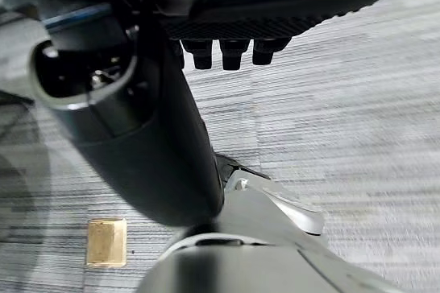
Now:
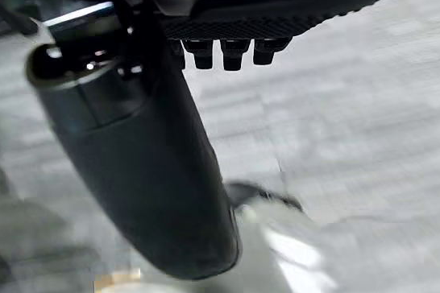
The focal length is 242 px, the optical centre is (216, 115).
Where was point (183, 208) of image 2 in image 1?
on the gripper
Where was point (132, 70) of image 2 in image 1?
on the gripper
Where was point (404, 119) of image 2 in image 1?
[395, 103]
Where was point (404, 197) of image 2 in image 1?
[378, 185]
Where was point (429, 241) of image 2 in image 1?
[398, 234]
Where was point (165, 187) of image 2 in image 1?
on the gripper
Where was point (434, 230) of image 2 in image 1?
[407, 224]
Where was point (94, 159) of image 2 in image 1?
on the gripper
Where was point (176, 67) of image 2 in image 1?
on the gripper
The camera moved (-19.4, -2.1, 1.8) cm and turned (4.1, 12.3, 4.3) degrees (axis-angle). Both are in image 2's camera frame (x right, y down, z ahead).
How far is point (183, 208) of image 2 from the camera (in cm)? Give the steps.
Same point in image 1: it moves with the camera, so can't triangulate
Estimated depth ~ 7.5 cm
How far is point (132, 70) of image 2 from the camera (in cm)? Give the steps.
Same point in image 1: it moves with the camera, so can't triangulate
Estimated depth ~ 5.4 cm
